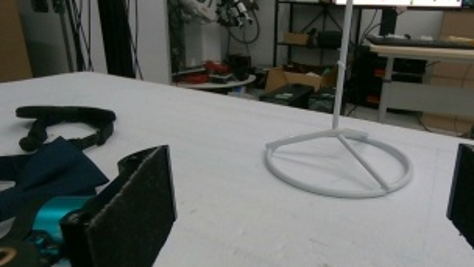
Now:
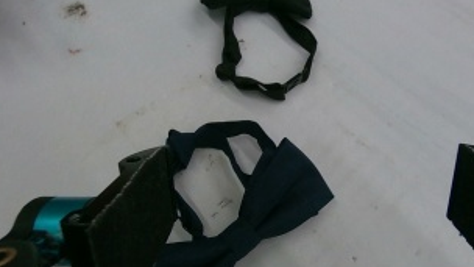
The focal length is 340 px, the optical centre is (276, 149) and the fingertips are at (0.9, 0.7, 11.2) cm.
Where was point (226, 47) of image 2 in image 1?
[32, 131]
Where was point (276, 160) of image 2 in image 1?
[50, 149]
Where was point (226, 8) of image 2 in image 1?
[38, 118]
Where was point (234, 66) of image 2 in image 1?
[40, 141]
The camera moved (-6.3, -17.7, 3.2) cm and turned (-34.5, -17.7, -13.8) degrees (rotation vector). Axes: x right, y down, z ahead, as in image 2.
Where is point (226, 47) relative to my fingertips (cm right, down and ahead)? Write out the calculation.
Same point in image 1: (32, 131)
Lens distortion: small
Without the rotation = (32, 131) rotated by (34.5, 17.7, 13.8) degrees = (161, -145)
Disparity in y = -145 − 47 = -192 px
Pixels from centre = -145 − 149 = -294 px
Depth = (focal length × move down − pixels from centre × move ahead) / disparity = (340 × (-17.7) − (-294) × 3.2) / (-192) = (-6018 − (-940.8)) / (-192) = -5077.2 / (-192) = 26.4 cm
Right of the camera = (x − centre x) × depth / focal length = (226 − 276) × 26.4 / 340 = -3.9 cm
Down from the camera = (y − centre y) × depth / focal length = (47 − 149) × 26.4 / 340 = -7.9 cm
Offset = (right, down, depth) − fingertips = (-3.9, -7.9, 26.4) − (0.9, 0.7, 11.2) = (-4.8, -8.6, 15.2) cm
Between the fingers? no
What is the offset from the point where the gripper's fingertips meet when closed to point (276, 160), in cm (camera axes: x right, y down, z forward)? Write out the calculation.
Same point in image 1: (50, 149)
Lens distortion: small
Without the rotation = (50, 149) rotated by (34.5, 17.7, 13.8) degrees = (179, -117)
Disparity in y = -117 − 160 = -277 px
Pixels from centre = -117 − 149 = -266 px
Depth = (focal length × move down − pixels from centre × move ahead) / disparity = (340 × (-17.7) − (-266) × 3.2) / (-277) = (-6018 − (-851.2)) / (-277) = -5166.8 / (-277) = 18.7 cm
Right of the camera = (x − centre x) × depth / focal length = (276 − 276) × 18.7 / 340 = 0.0 cm
Down from the camera = (y − centre y) × depth / focal length = (160 − 149) × 18.7 / 340 = 0.6 cm
Offset = (right, down, depth) − fingertips = (0.0, 0.6, 18.7) − (0.9, 0.7, 11.2) = (-0.9, -0.1, 7.5) cm
Between the fingers? no
